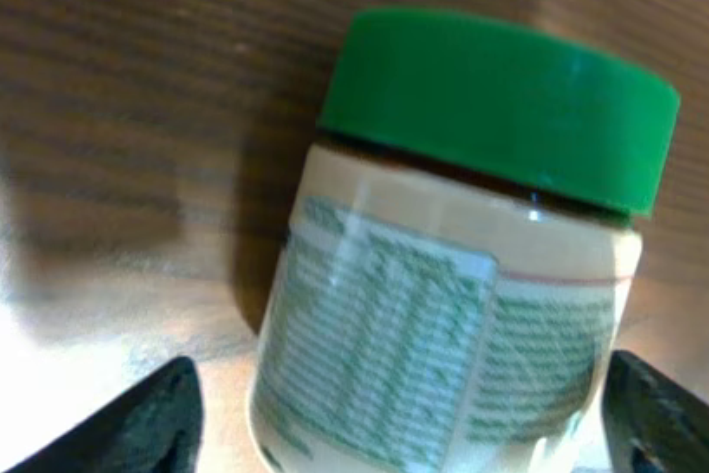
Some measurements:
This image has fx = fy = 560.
[request] sideways and vertical correction to aim the gripper at the green lid, in m? Use signs: + is right and down.
[reply] (0.010, -0.051)
[request] How far forward is the jar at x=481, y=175, measured from the fingertips along where the gripper points, in m?
[reply] 0.007
[request] In gripper-forward terms, how far away is the green lid from the tips, in m?
[reply] 0.011
